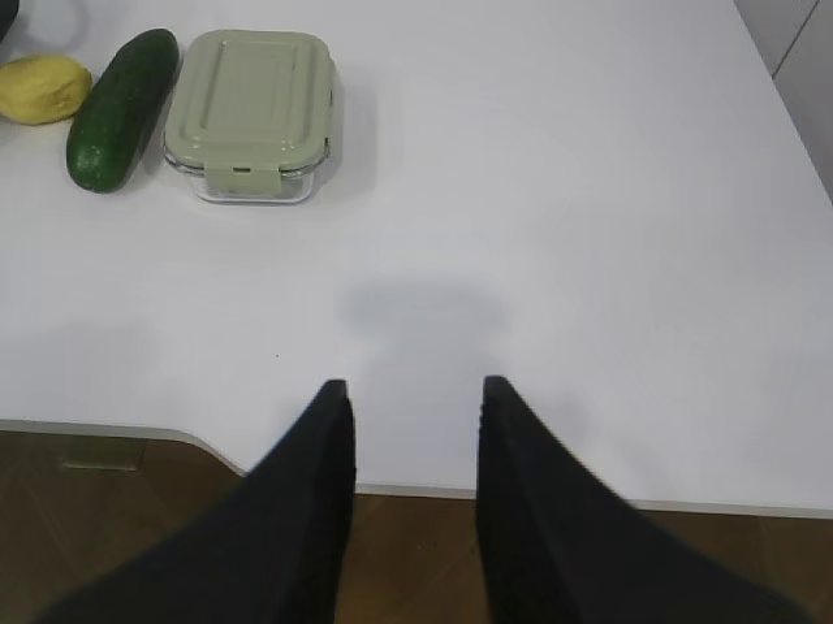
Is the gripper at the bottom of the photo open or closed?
The gripper is open.
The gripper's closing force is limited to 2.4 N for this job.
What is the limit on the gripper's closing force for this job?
The closing force is limited to 2.4 N.
From where this photo was taken, how far away is the lunch box at column 250, row 116? (in mm)
416 millimetres.
Tell me if the lunch box at column 250, row 116 would slide into a 200 millimetres opening without touching the sides.
Yes.
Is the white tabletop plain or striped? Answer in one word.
Plain
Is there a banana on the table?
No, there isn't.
